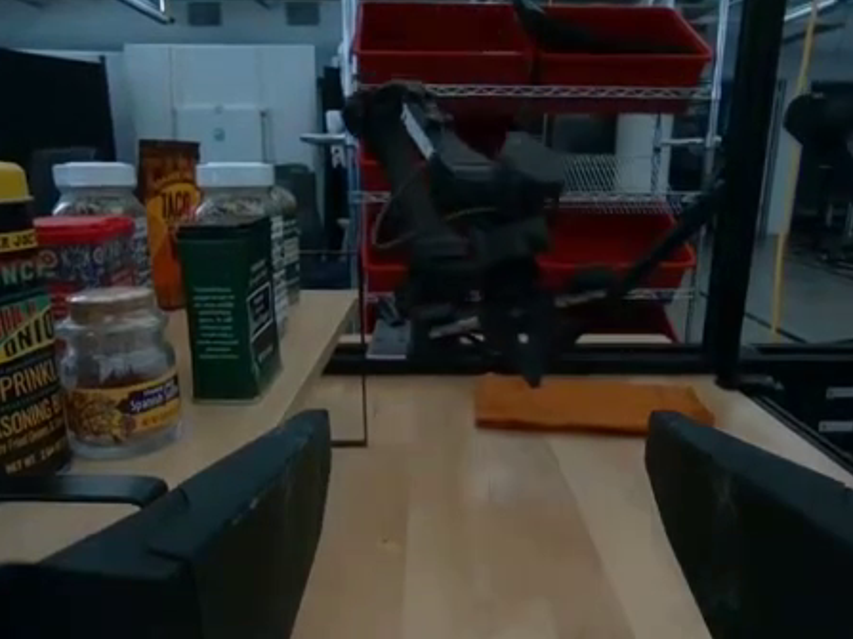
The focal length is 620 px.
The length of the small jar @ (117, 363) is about 6 centimeters.
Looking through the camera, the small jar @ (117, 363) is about 22 centimeters away.
